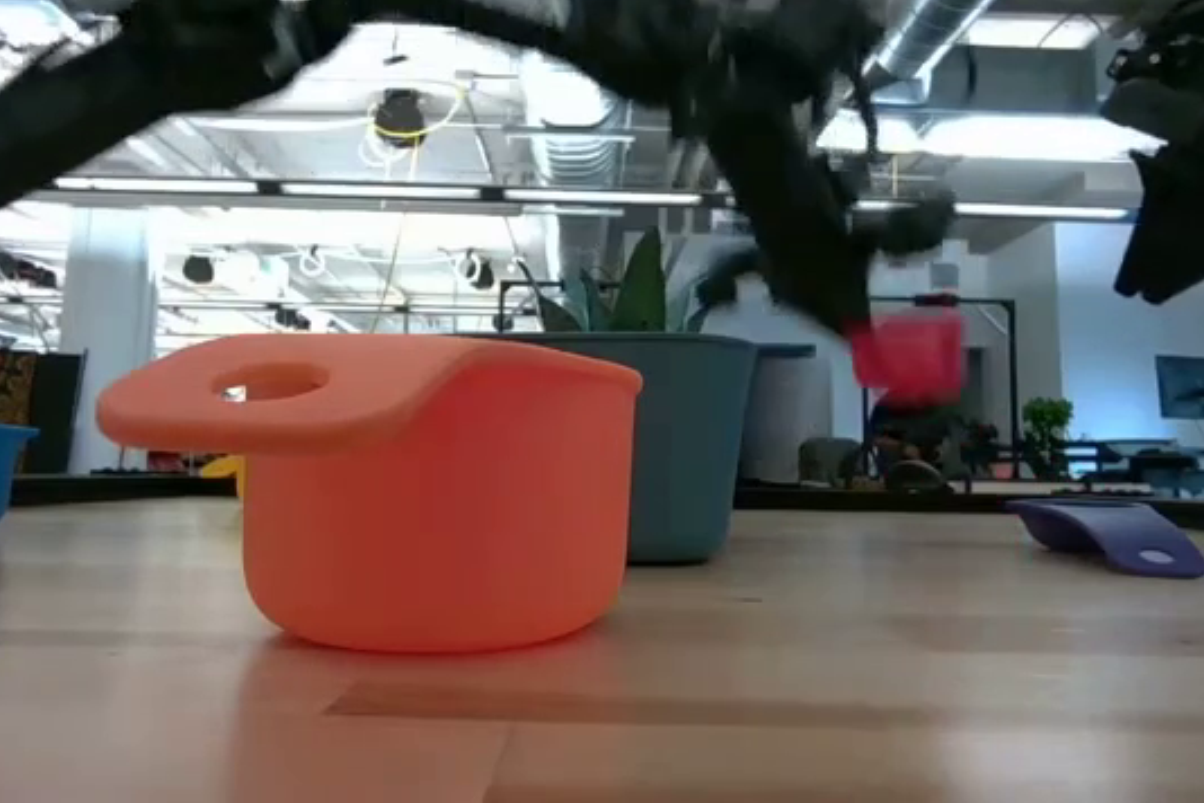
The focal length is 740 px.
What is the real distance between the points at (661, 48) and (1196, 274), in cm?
33.2
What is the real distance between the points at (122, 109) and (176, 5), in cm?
6.4
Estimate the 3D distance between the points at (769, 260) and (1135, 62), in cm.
22.1
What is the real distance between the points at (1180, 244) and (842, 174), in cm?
18.9
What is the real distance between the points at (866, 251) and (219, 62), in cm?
40.2
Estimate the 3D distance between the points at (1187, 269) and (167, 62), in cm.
57.7
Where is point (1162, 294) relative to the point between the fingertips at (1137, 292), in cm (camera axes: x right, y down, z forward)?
1.6, 0.1, 0.3
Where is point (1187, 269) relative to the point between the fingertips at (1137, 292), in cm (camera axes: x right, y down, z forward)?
2.4, -1.2, -0.7
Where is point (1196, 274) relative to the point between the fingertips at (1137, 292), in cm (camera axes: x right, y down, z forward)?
2.6, -0.9, -1.1
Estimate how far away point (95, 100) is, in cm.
39.0
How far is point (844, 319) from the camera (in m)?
0.531
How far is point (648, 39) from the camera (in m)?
0.428
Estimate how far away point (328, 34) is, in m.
0.463
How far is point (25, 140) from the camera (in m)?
0.383
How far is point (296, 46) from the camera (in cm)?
44.9
